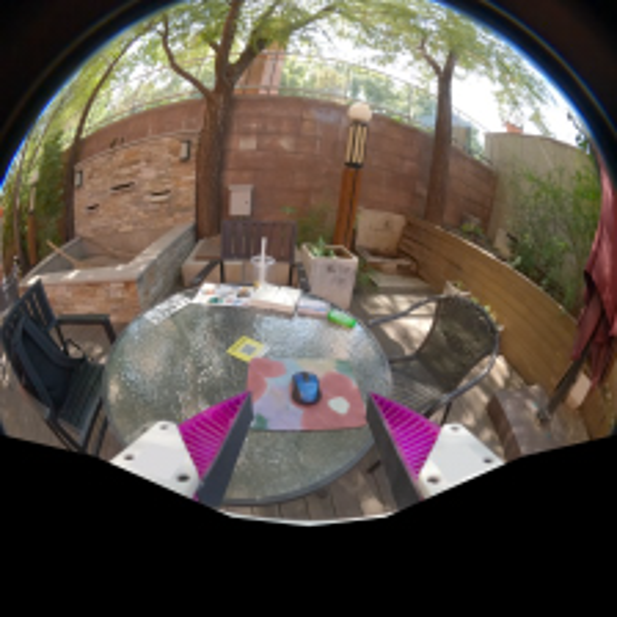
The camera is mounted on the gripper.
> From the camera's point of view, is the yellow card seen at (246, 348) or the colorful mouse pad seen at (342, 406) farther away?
The yellow card.
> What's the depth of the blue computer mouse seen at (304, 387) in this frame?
Around 49.1 centimeters.
